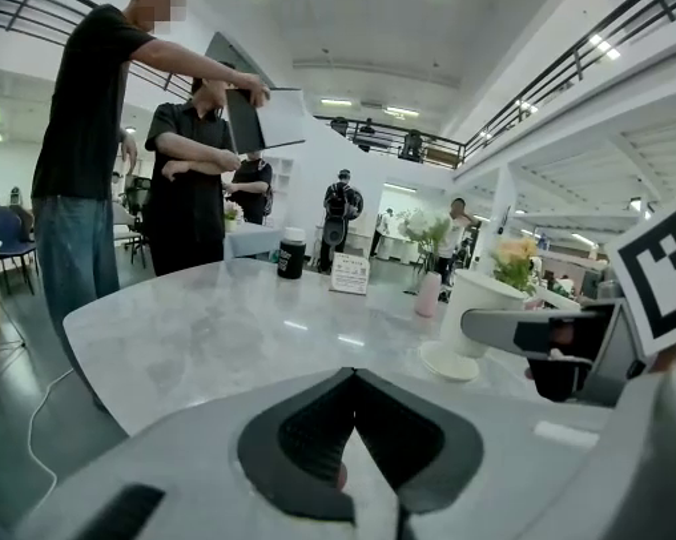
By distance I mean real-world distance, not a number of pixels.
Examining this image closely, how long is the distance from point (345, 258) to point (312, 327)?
0.942 ft

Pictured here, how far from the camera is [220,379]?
228mm

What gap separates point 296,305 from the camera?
484mm

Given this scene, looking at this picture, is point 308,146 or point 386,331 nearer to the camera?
point 386,331

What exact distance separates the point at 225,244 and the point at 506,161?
11.916ft

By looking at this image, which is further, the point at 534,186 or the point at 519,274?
the point at 534,186

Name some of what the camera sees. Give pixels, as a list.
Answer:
- cup [465,298]

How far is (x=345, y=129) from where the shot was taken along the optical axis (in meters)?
4.704

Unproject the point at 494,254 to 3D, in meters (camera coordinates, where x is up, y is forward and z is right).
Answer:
(0.046, 0.497, 0.462)

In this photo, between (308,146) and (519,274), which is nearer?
(519,274)

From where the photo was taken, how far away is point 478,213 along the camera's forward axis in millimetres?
4609

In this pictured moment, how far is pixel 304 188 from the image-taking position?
11.905 feet

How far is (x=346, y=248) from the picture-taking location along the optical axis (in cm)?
356.9

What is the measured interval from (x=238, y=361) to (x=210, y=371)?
0.142ft

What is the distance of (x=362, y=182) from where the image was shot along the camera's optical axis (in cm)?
363.2

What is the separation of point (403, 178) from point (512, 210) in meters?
2.944

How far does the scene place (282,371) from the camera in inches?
10.61

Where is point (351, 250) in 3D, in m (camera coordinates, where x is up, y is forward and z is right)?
(0.346, 3.559, 0.246)
